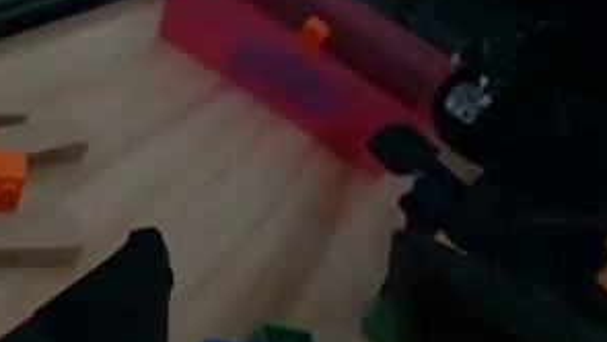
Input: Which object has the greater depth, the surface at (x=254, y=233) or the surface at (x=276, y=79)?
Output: the surface at (x=276, y=79)
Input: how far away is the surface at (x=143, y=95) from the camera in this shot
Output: 49.2 centimetres
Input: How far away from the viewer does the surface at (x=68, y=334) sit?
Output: 6.7 centimetres
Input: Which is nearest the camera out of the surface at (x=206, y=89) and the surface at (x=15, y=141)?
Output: the surface at (x=15, y=141)
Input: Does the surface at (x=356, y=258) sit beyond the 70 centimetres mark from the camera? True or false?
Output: false
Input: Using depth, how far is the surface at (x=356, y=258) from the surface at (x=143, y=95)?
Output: 19.7 centimetres
